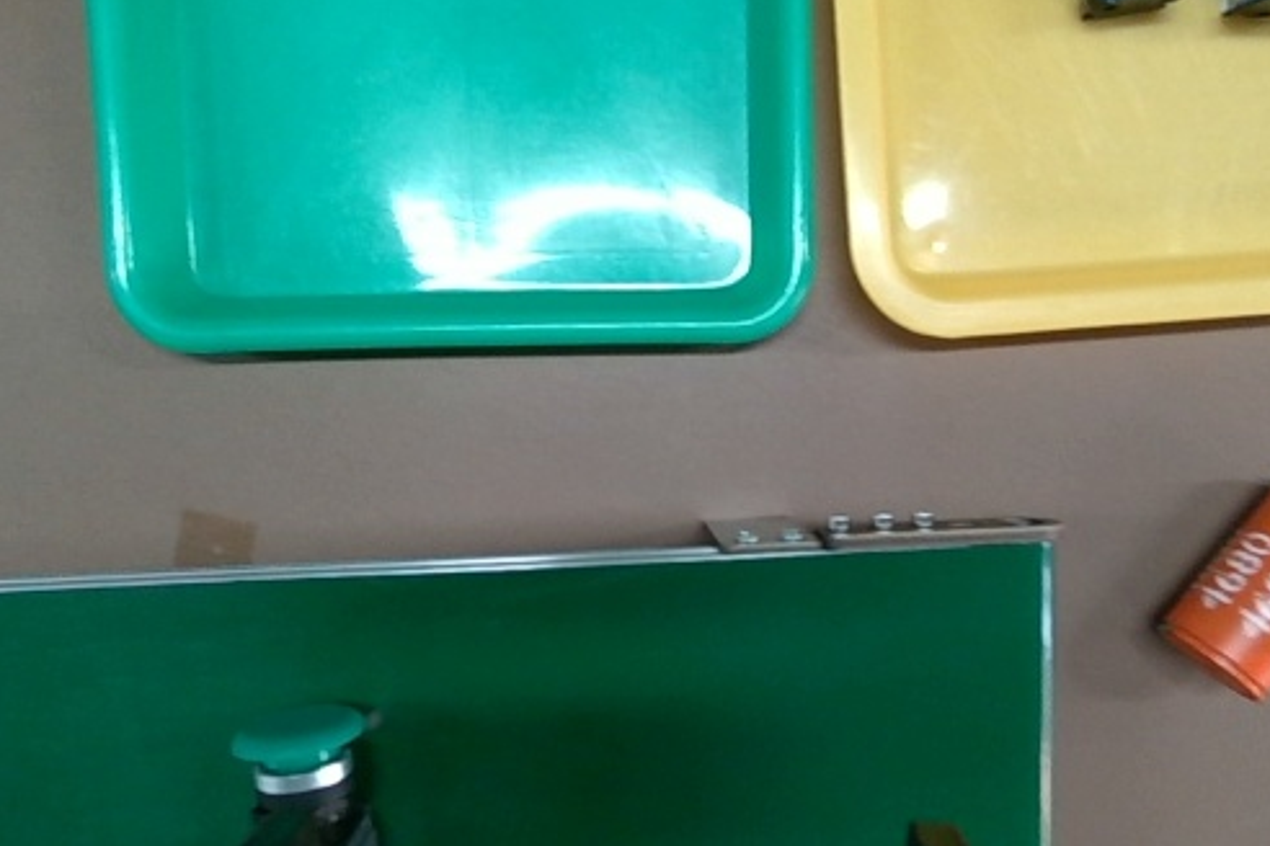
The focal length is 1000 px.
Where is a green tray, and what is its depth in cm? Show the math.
Pixel: (419, 107)
Edge pixels: (95, 107), (808, 102)
Apparent span = √((808 - 95)² + (107 - 102)²) = 713 px
Actual span ≈ 24.9 cm
Distance from the camera = focal length × actual span / apparent span = 1000 × 24.9 / 713 = 34.9 cm
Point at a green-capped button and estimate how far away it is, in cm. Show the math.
Pixel: (287, 744)
Edge pixels: (244, 758), (364, 718)
Apparent span = √((364 - 244)² + (758 - 718)²) = 126 px
Actual span ≈ 3.8 cm
Distance from the camera = focal length × actual span / apparent span = 1000 × 3.8 / 126 = 30.2 cm
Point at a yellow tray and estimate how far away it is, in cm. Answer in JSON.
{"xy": [1183, 163], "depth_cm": 38.7}
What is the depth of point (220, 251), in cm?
37.4
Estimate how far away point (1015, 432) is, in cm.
39.5
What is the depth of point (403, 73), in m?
0.370
